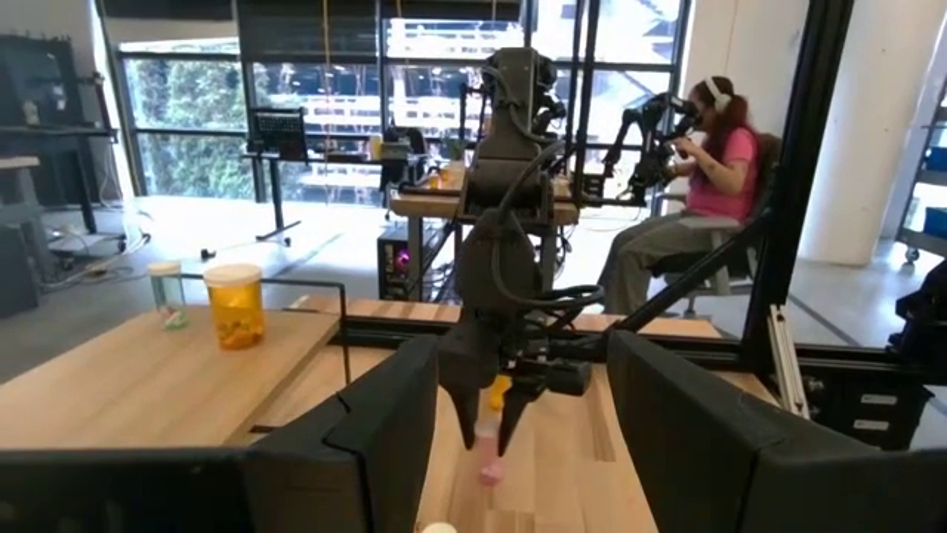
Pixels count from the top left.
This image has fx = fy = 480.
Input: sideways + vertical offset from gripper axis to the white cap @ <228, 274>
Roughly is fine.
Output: Left: 9 inches / down: 3 inches
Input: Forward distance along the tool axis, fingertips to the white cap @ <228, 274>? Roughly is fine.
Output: 11 inches
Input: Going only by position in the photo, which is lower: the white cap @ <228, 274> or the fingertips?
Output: The fingertips
